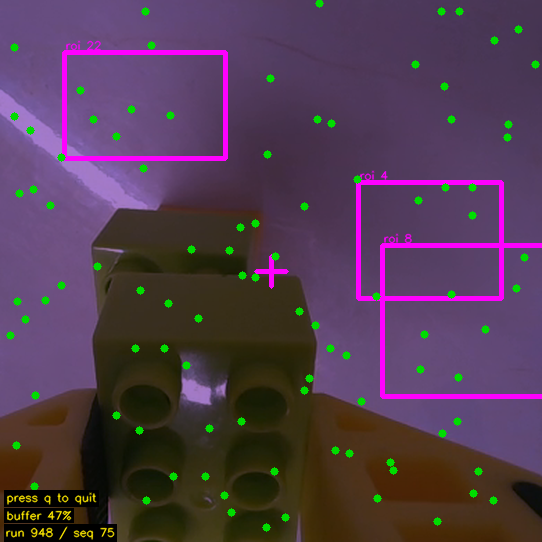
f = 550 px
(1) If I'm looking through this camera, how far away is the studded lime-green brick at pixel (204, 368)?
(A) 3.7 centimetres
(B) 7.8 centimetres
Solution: (B) 7.8 centimetres
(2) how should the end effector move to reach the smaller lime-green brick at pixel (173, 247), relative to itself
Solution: left 0.6 centimetres, up 1.6 centimetres, forward 3.2 centimetres
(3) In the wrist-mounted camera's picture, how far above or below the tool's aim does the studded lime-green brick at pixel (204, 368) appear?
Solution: up 1.8 centimetres
